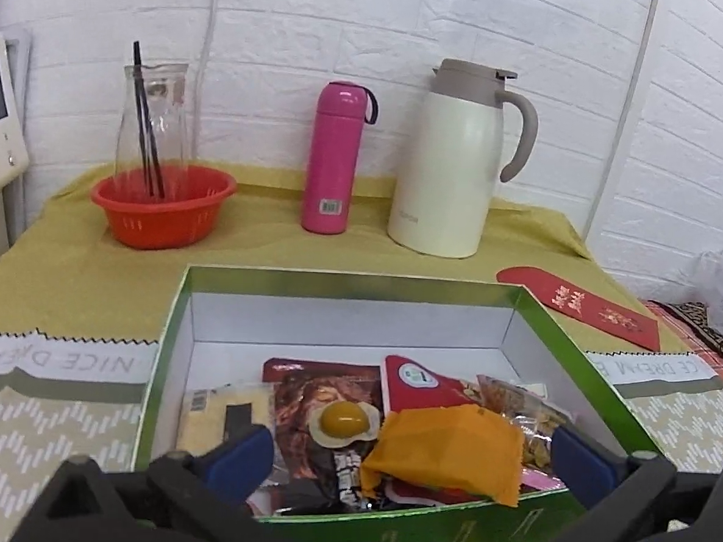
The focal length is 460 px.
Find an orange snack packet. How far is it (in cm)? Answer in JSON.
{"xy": [466, 448], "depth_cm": 20.5}
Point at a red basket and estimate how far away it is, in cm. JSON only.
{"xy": [141, 225], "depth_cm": 41.5}
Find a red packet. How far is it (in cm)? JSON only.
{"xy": [564, 297], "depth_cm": 56.4}
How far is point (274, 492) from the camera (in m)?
0.219
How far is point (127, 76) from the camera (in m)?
0.355
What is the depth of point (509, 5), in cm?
54.2
